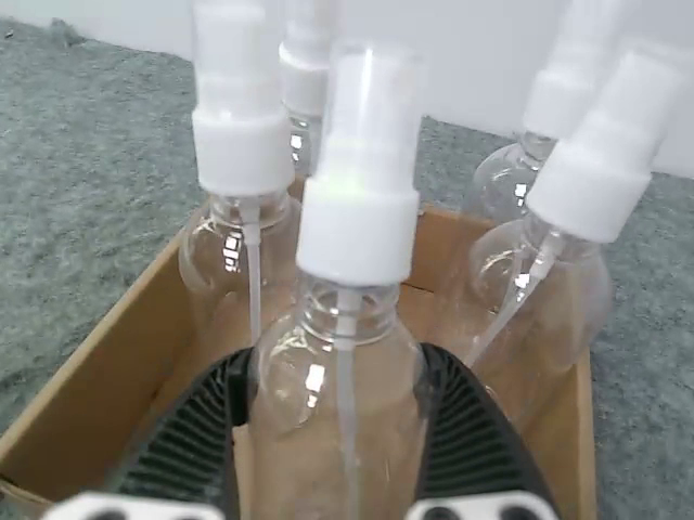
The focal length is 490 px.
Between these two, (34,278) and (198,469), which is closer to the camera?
(198,469)

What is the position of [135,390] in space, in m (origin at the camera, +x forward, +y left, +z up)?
(0.180, 0.081, -0.048)

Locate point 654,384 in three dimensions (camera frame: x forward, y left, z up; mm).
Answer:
(212, -129, -53)

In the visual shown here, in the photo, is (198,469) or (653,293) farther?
(653,293)

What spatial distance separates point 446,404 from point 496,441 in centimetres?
1.6

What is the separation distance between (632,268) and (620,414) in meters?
0.095

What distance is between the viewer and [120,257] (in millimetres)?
240

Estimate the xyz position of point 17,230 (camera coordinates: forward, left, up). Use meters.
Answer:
(0.246, 0.170, 0.015)

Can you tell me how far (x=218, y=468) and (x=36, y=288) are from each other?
18.5 centimetres

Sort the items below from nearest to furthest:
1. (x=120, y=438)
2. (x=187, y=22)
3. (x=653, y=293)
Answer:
(x=120, y=438)
(x=653, y=293)
(x=187, y=22)

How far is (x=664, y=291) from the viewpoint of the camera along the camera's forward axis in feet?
0.828

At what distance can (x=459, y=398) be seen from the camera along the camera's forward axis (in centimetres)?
10.6

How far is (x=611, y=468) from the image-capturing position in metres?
0.185

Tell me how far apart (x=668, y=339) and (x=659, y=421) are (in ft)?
0.156

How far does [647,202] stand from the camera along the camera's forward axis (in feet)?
1.018

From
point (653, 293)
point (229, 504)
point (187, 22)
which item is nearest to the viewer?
point (229, 504)

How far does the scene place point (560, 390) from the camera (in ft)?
0.550

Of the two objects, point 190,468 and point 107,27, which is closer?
point 190,468

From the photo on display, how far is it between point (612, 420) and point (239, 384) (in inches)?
6.38

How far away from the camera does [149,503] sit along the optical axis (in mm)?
72

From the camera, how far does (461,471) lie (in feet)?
0.281

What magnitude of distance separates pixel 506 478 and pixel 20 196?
0.940 ft

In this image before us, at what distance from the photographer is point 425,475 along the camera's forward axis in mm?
87
